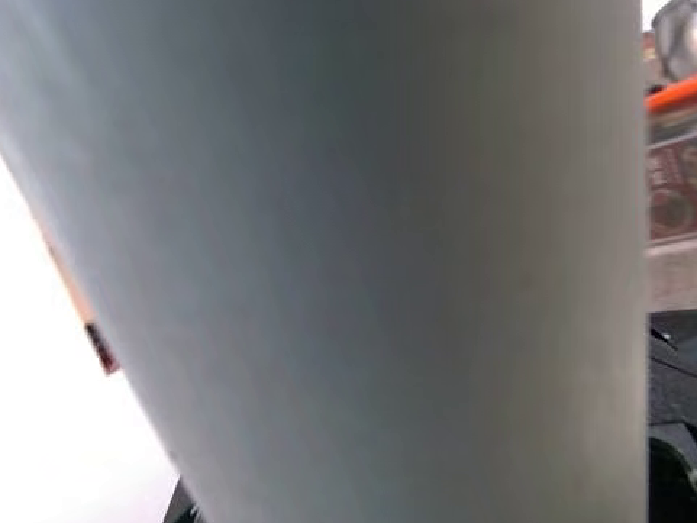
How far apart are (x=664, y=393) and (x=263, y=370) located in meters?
0.05

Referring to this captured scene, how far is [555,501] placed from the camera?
63 mm

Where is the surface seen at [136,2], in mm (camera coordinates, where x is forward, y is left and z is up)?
(41, 15, 18)

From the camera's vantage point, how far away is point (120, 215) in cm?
5.0

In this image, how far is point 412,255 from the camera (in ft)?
0.16

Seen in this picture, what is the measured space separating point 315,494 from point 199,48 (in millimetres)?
44

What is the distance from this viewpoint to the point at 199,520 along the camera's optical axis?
0.07 m

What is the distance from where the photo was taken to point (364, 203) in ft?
0.15

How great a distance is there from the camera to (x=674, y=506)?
0.07m

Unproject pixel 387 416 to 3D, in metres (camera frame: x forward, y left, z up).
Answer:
(0.054, -0.004, -0.014)

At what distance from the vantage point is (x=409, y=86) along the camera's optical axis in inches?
1.70

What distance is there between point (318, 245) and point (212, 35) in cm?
1.7

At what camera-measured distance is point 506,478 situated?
0.06 metres

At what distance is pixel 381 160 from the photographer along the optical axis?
0.147 ft

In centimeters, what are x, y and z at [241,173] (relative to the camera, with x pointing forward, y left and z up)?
(4.5, 0.8, 0.7)

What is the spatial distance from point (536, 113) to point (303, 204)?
0.02m

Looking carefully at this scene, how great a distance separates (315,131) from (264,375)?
0.02 meters
